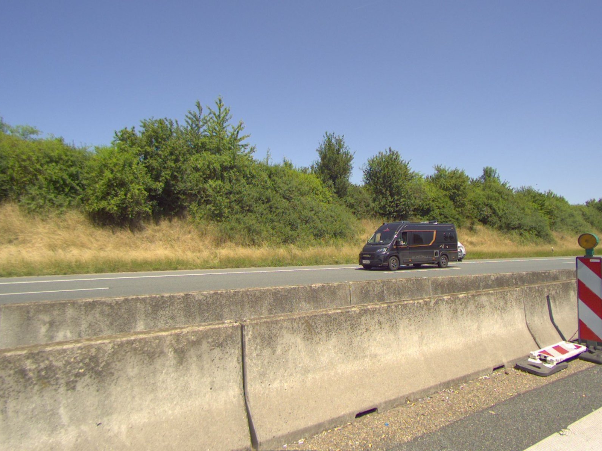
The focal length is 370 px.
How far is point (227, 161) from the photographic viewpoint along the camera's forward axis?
28142mm

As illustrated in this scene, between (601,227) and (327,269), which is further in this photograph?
(601,227)

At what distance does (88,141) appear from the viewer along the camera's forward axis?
81.5 ft

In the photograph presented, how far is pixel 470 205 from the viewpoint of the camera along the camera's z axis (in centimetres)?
4862

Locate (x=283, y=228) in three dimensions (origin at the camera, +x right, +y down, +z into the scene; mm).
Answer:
(-1315, 197, 27468)

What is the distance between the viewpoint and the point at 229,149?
30453 mm

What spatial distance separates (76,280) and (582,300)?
1436 cm

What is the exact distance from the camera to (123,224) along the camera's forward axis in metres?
23.9

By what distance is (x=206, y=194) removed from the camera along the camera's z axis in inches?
1137

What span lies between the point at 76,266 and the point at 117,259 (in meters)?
1.86

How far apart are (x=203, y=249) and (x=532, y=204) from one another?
51.4 metres

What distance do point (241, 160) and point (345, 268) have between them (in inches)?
543

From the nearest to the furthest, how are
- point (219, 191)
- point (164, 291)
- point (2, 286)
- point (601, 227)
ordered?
point (164, 291) < point (2, 286) < point (219, 191) < point (601, 227)

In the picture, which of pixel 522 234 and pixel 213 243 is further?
pixel 522 234

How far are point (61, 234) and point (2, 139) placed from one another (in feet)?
24.9

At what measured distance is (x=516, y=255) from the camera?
34.3 m

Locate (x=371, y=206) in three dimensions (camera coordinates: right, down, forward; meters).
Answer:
(7.16, -1.81, 38.12)

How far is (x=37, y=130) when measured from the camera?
2363 cm

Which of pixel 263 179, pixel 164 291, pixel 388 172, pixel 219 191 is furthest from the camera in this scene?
pixel 388 172

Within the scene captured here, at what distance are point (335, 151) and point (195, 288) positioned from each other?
27.8 meters

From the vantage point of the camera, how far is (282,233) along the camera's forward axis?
2731cm

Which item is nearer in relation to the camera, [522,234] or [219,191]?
[219,191]

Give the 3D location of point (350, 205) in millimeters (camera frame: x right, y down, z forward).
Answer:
(4753, -1901, 36212)
